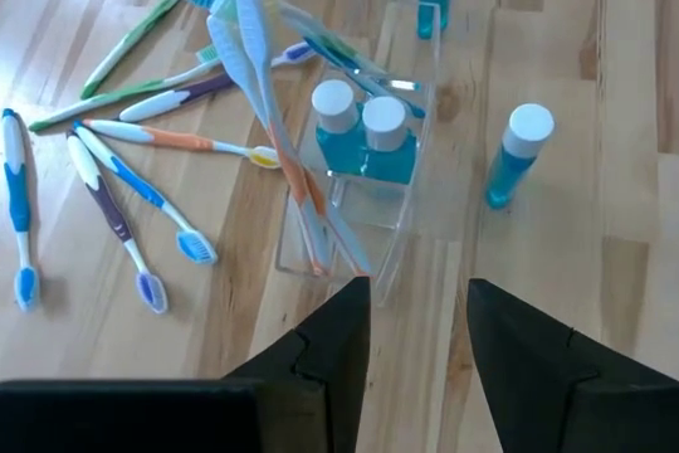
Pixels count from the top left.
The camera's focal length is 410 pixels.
Q: In a per-half count of items, which half's total, right or left, does the blue-bristled toothbrush near (25, 285) add to? Answer in JSON.
A: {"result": "left"}
Q: If the arm must stay on the far side of the green toothbrush near (133, 38) from the blue-bristled toothbrush near (25, 285), which side of the green toothbrush near (133, 38) should it be on, right or left? Answer in JSON.
A: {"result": "right"}
